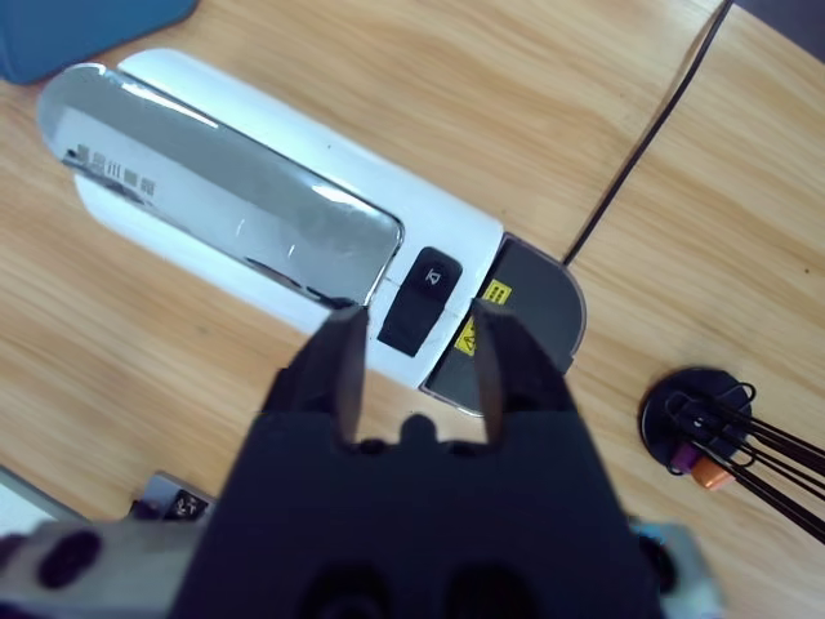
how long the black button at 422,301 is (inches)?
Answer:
1.8 inches
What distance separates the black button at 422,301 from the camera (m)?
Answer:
0.166 meters
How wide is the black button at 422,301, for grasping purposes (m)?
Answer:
0.021 meters
